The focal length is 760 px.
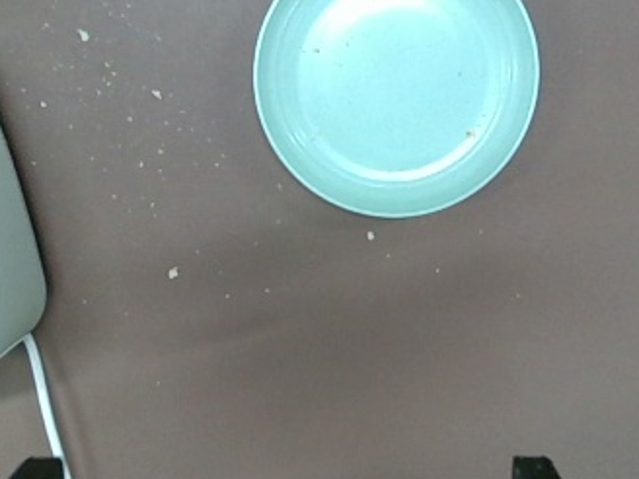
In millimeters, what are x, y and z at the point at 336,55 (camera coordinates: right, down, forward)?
(12, -131, 531)

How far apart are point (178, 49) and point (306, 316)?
0.724 ft

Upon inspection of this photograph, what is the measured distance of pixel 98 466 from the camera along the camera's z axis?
61.8cm

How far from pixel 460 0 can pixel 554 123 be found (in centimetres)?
11.5

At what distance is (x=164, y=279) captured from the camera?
0.578 metres

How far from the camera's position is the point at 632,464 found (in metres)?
0.617

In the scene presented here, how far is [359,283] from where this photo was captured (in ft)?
1.899

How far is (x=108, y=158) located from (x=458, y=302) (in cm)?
28.5

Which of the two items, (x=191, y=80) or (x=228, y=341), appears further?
(x=228, y=341)

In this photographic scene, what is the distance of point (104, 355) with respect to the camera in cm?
59.4

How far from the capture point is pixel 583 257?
573 mm

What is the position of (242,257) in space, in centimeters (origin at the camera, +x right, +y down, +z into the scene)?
(-5.8, 1.3, 57.4)

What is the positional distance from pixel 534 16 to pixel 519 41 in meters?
0.029

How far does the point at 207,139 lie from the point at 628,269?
334mm

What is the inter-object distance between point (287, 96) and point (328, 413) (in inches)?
9.90

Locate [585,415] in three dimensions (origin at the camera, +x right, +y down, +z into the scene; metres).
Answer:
(0.212, 0.140, 0.606)

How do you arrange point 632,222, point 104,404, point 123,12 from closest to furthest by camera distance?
point 123,12 → point 632,222 → point 104,404

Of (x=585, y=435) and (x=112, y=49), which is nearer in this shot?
(x=112, y=49)

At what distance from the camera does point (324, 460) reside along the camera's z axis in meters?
0.616

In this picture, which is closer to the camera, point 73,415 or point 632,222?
point 632,222

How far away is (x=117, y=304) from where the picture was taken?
1.914 ft

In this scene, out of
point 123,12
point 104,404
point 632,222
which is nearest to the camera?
point 123,12

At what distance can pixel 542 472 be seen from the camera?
0.142 metres
